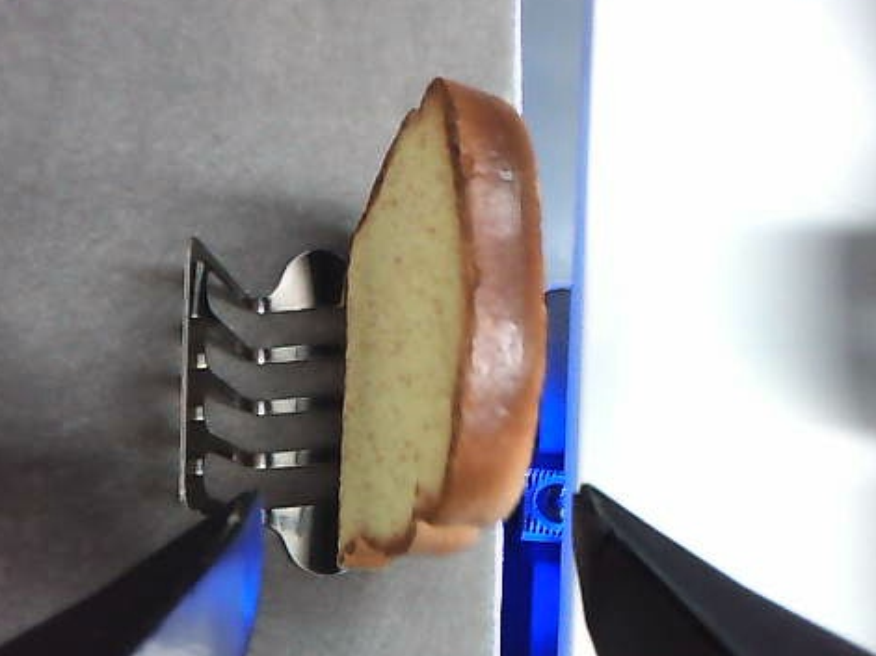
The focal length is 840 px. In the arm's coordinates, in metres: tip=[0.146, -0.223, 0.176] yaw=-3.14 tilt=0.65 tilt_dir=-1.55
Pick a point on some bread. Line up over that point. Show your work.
Bread: at (445, 270)
Going straight down, the gripper lands at: (432, 577)
Error right in the picture ~ 0.004 m
Error up in the picture ~ 0.058 m
Picture right, in the arm's axes = (cos(yaw), sin(yaw)) = (cos(-3.14), sin(-3.14)) = (-1.000, -0.002)
Picture up, in the arm's axes = (-sin(yaw), cos(yaw)) = (0.002, -1.000)
Move = error right * picture right + error up * picture up = 0.004 * (-1.000, -0.002) + 0.058 * (0.002, -1.000) = (-0.004, -0.058) m
Target = tip + move = (0.146, -0.223) + (-0.004, -0.058) = (0.142, -0.281) m
Length of the move = sqrt((-0.004)**2 + (-0.058)**2) = 0.058 m
Lined up to begin with (within 0.02 m)? 0.058 >= 0.02, so no
